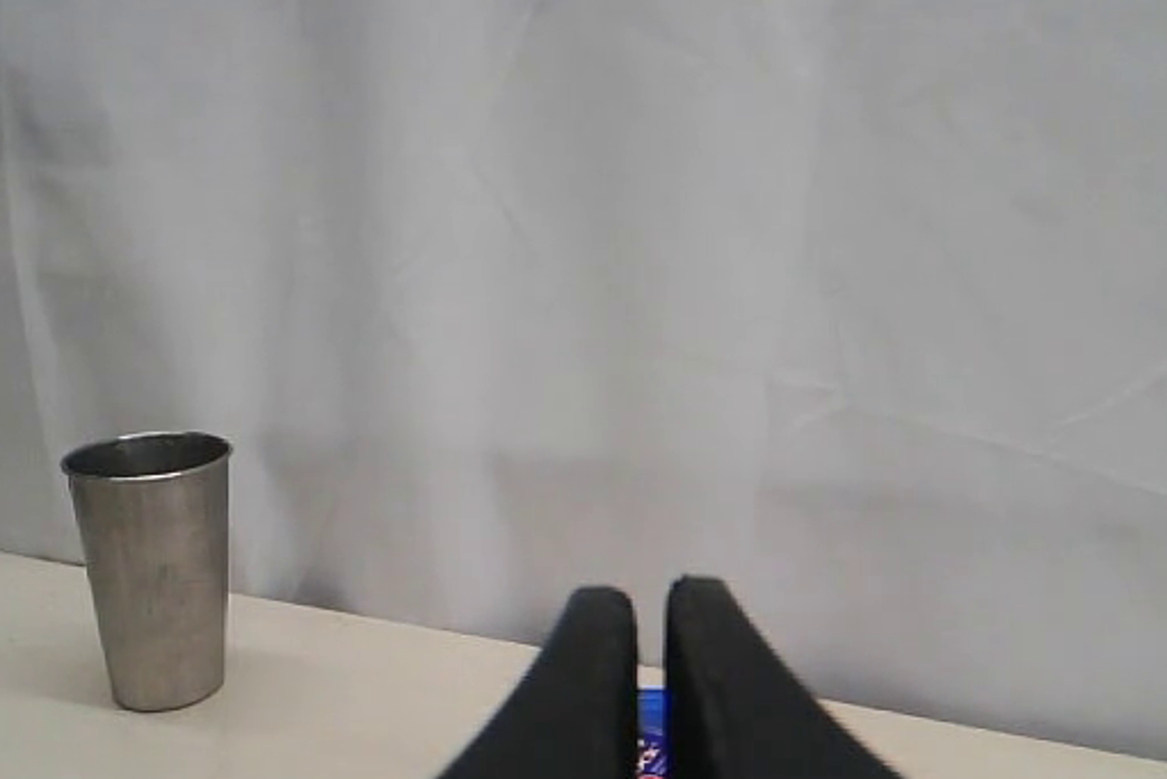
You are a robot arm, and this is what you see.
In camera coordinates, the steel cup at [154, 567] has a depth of 0.648 m.
